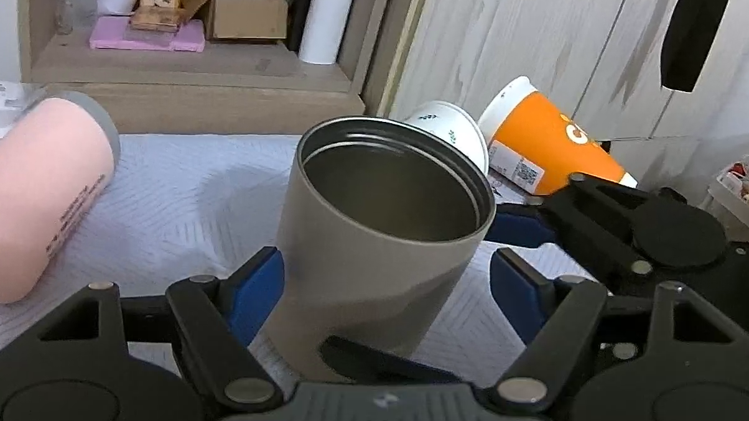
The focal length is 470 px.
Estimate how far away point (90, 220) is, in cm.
22.4
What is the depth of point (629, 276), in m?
0.14
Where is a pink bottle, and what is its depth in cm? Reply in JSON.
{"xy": [12, 211], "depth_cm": 15.4}
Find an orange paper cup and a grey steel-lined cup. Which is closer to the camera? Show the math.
Orange paper cup: pixel (537, 147), depth: about 36.1 cm
Grey steel-lined cup: pixel (378, 284), depth: about 14.3 cm
Depths: 14.3 < 36.1
Closer: grey steel-lined cup
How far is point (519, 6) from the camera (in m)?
0.64
